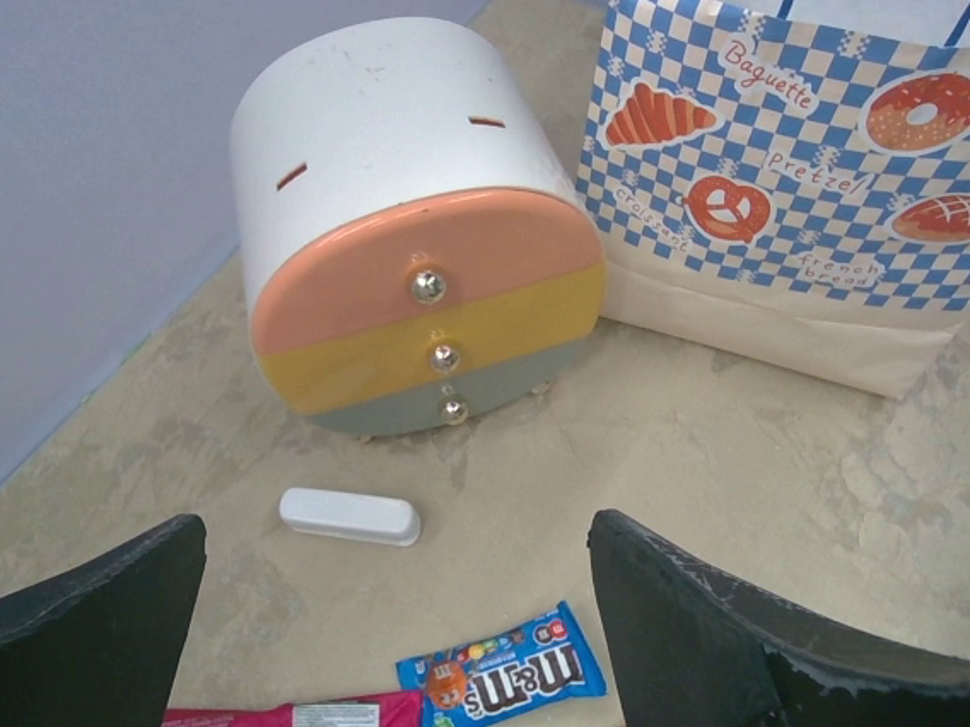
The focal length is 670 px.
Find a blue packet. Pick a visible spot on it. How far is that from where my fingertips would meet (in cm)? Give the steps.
Where the fingertips would meet: pixel (395, 527), depth ≈ 14.8 cm
Blue packet: pixel (479, 683), depth ≈ 44.9 cm
Forward = object depth - fingertip depth = 44.9 - 14.8 = 30.1 cm
Right of the fingertips ≈ 4.0 cm
Down from the fingertips ≈ 15.7 cm
Straight-line distance = √(forward² + right² + down²) = √(30.1² + 4.0² + 15.7²) = 34.2 cm
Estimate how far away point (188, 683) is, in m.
0.494
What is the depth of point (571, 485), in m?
0.526
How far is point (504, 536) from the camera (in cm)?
51.3
